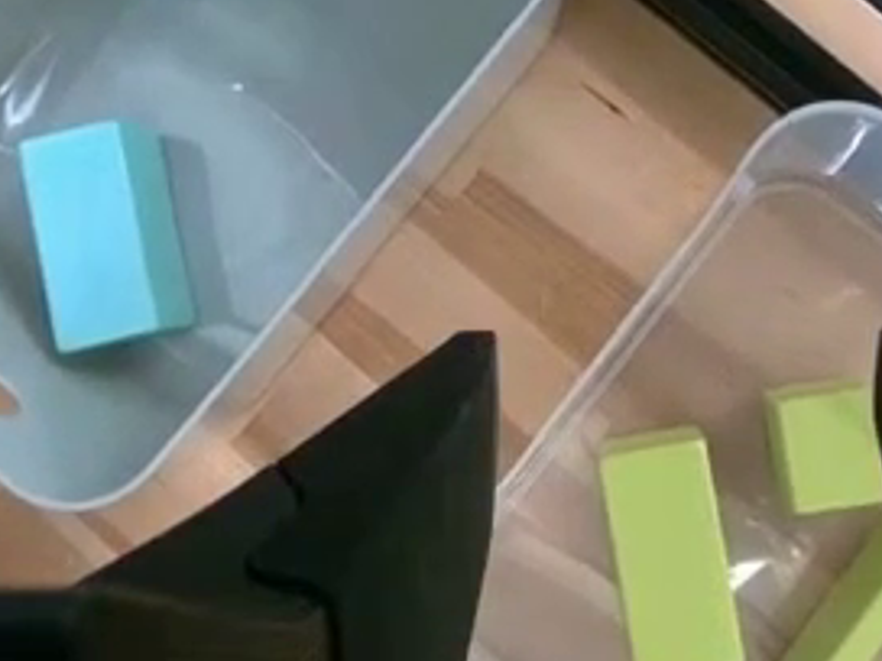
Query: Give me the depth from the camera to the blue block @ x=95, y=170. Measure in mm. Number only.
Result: 291
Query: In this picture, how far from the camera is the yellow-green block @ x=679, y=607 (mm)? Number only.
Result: 281
